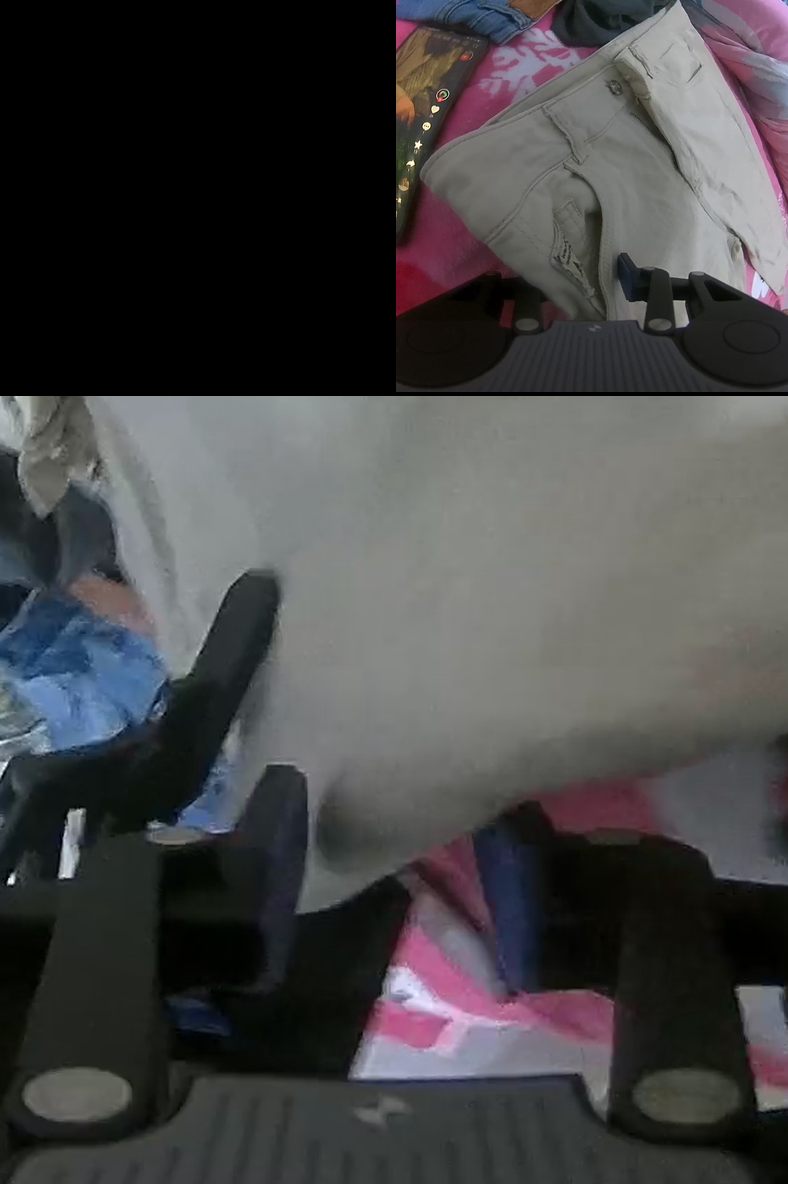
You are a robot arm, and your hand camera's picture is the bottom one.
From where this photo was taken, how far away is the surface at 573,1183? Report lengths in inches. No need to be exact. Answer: Approx. 2 in
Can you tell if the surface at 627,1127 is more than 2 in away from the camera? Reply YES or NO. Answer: YES
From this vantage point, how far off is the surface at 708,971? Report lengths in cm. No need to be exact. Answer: Approx. 8 cm
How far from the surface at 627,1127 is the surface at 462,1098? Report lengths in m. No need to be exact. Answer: Approx. 0.01 m
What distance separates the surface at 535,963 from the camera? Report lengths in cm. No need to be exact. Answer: Approx. 10 cm
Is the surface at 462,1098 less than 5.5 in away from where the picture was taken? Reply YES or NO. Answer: YES
